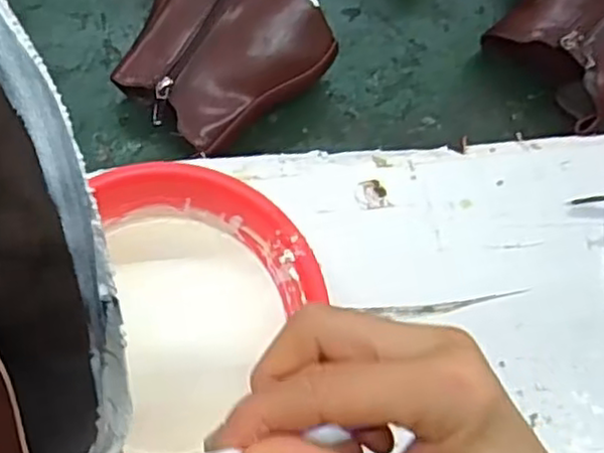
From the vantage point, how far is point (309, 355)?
0.868 ft

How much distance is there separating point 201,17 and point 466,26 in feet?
0.765

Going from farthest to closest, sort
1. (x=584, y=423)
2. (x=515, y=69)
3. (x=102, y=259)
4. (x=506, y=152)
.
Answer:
(x=515, y=69) → (x=506, y=152) → (x=584, y=423) → (x=102, y=259)

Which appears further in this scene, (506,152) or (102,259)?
(506,152)

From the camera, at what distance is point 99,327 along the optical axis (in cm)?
22.7

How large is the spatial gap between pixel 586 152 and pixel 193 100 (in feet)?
0.948

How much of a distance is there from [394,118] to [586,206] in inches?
5.95

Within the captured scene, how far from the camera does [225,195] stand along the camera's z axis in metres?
0.447

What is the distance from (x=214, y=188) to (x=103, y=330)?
22.6 cm

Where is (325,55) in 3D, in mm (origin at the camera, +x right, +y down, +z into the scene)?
(14, -131, 545)

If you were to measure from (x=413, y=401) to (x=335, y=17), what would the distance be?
44.7cm

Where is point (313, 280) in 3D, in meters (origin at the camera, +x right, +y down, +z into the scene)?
(0.004, 0.032, 0.430)

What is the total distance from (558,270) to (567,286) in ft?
0.040

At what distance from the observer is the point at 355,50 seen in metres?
0.609

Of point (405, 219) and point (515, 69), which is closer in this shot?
point (405, 219)

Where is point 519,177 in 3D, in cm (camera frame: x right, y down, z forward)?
(15.0, -3.6, 54.6)

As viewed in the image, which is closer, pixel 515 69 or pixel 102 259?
pixel 102 259

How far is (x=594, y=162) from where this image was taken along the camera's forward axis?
0.559 meters

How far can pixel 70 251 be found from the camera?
202 millimetres

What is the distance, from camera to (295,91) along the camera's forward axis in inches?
21.61

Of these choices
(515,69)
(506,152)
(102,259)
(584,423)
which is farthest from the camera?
(515,69)

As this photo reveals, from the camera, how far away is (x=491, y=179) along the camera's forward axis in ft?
1.783

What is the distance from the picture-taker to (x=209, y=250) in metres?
0.468
